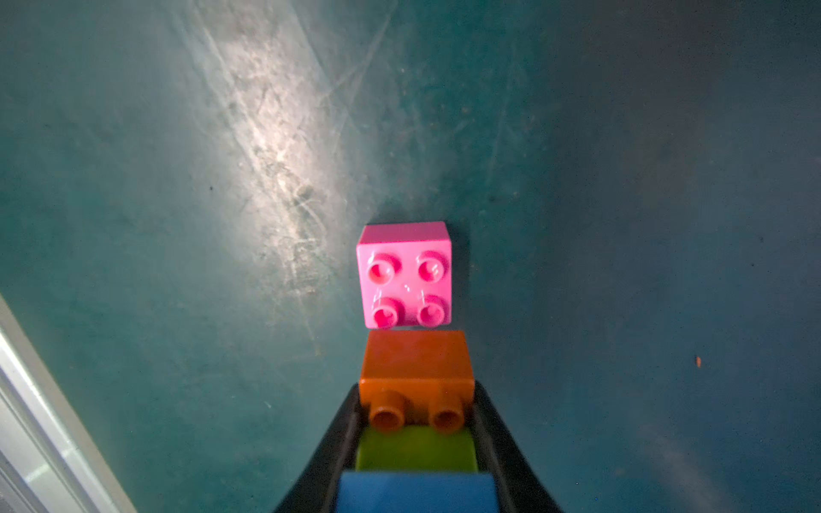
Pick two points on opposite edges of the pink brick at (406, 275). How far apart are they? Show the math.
True span ≈ 3.1 cm
Edges: (359, 278), (452, 273)
Span in the image = sqrt((452 - 359)^2 + (278 - 273)^2) = 93 px
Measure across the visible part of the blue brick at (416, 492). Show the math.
True span ≈ 3.1 cm
Edges: (338, 492), (496, 492)
Span in the image = 496 - 338 = 158 px
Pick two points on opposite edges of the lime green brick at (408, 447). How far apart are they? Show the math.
True span ≈ 3.0 cm
Edges: (358, 447), (474, 449)
Span in the image = sqrt((474 - 358)^2 + (449 - 447)^2) = 116 px
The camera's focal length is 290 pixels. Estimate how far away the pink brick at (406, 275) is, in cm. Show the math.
Distance = focal length * true span / span in the image = 290 * 3.1 / 93 = 9.7 cm
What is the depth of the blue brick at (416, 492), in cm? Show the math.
Distance = focal length * true span / span in the image = 290 * 3.1 / 158 = 5.7 cm
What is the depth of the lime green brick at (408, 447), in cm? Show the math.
Distance = focal length * true span / span in the image = 290 * 3.0 / 116 = 7.5 cm
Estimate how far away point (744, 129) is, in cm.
10.3
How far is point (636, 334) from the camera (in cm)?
13.2
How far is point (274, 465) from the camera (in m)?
0.16
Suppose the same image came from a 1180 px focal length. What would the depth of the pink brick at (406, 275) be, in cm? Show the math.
Distance = focal length * true span / span in the image = 1180 * 3.1 / 93 = 39.3 cm
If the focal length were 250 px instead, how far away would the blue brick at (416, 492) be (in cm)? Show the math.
Distance = focal length * true span / span in the image = 250 * 3.1 / 158 = 4.9 cm
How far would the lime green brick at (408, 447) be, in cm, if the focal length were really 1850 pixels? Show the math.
Distance = focal length * true span / span in the image = 1850 * 3.0 / 116 = 47.8 cm
